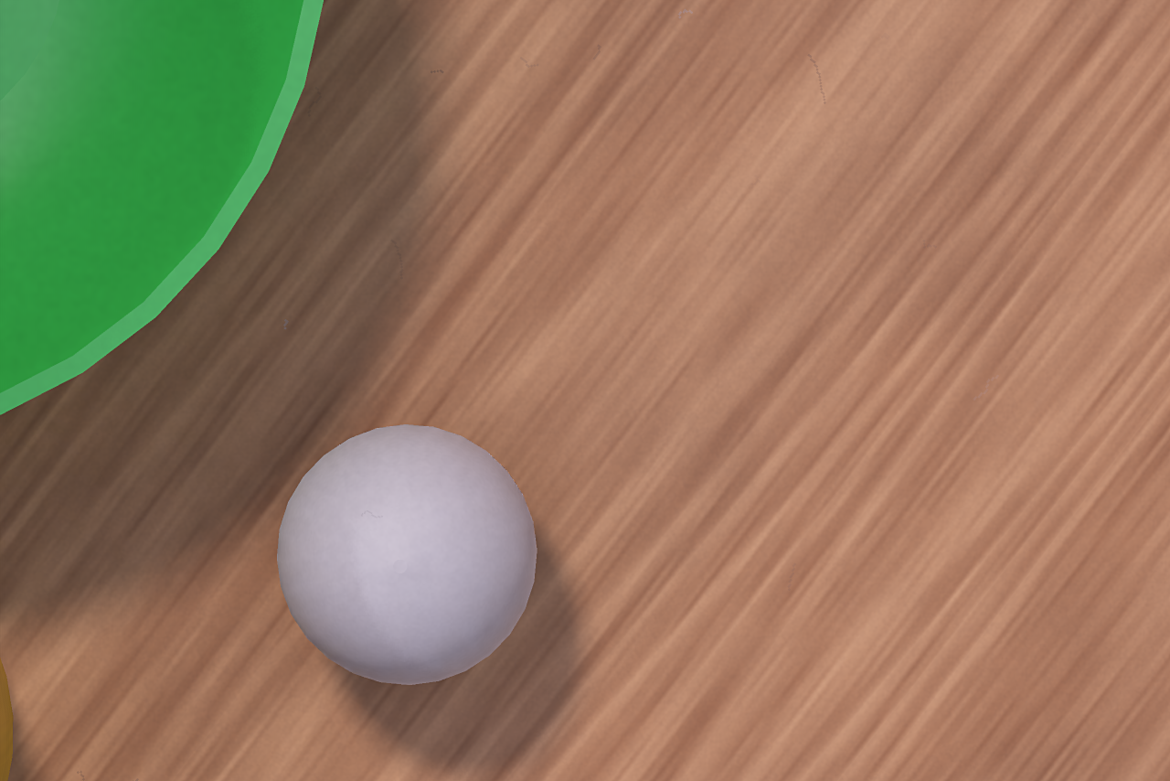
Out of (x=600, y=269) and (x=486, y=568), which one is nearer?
(x=486, y=568)

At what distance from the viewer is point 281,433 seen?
539mm

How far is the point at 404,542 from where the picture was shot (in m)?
0.498

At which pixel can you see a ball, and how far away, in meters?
(407, 554), 0.497 meters

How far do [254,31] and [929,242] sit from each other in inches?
4.77

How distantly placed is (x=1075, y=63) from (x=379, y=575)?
150 millimetres

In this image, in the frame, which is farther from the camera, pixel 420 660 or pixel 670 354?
pixel 670 354

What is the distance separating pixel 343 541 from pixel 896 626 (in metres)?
0.102

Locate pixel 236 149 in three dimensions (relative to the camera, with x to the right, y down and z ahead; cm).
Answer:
(-5.5, -3.8, 49.8)

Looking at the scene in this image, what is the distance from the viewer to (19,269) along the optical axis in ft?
1.705

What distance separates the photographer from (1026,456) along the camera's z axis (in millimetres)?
540

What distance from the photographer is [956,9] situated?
537 millimetres

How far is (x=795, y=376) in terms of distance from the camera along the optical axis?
539 millimetres

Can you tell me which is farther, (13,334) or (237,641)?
(237,641)

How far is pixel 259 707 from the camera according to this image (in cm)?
54.1

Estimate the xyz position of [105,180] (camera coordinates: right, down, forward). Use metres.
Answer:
(-0.080, -0.035, 0.523)

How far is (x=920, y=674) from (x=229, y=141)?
0.150 meters

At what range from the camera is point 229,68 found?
0.511 meters
